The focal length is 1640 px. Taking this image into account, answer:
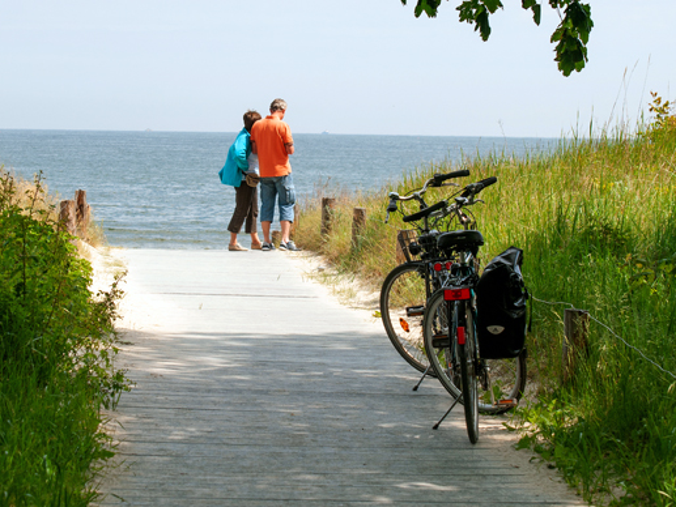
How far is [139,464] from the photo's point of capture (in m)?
7.95

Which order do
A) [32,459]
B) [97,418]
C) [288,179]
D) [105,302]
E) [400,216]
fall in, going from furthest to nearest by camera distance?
[288,179] → [400,216] → [105,302] → [97,418] → [32,459]

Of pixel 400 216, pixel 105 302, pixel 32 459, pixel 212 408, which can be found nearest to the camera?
pixel 32 459

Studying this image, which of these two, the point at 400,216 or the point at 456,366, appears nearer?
the point at 456,366

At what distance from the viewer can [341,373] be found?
39.0 ft

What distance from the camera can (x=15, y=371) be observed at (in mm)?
8550

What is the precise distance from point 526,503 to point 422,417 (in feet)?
8.51

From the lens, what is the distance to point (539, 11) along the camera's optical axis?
1283cm

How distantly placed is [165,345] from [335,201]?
15633mm

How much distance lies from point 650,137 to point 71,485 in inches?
653

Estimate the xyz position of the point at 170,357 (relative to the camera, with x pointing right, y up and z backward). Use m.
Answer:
(-1.30, -0.81, -12.65)

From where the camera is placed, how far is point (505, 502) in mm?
7331

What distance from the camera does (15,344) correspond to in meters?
9.13

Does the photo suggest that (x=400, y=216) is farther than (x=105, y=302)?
Yes

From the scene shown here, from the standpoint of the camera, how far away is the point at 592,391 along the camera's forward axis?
28.9 ft

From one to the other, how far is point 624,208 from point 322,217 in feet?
41.5

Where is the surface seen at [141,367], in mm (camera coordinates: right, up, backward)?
(-1425, -831, -11853)

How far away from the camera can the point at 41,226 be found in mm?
11385

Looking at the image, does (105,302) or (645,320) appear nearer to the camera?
(645,320)

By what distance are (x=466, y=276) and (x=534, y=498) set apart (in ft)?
7.43

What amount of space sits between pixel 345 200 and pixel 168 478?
2262cm

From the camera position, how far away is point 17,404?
7815 mm

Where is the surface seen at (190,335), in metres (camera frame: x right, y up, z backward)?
(-1.31, -0.72, -14.46)
